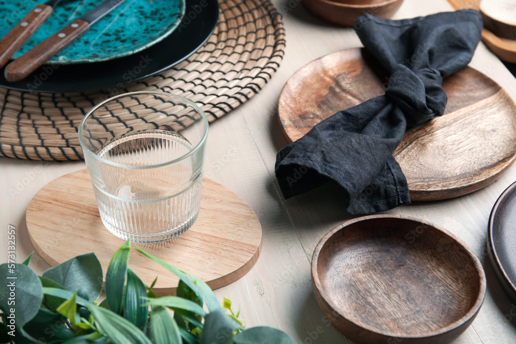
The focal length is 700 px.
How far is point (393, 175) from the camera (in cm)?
50.5
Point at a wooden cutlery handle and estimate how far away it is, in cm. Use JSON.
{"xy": [44, 51], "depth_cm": 53.7}
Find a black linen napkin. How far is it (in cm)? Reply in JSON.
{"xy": [385, 115], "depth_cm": 54.0}
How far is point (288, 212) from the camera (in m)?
0.513
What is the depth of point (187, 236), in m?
0.479
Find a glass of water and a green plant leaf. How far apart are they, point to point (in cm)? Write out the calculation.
Glass of water: at (145, 163), depth ≈ 49.6 cm
Green plant leaf: at (190, 282), depth ≈ 36.7 cm
Gap in the image plane ≈ 7.8 cm
Depth gap = 49.6 - 36.7 = 12.9 cm
Total distance = √(gap in the image plane² + depth gap²) = √(7.8² + 12.9²) = 15.1 cm
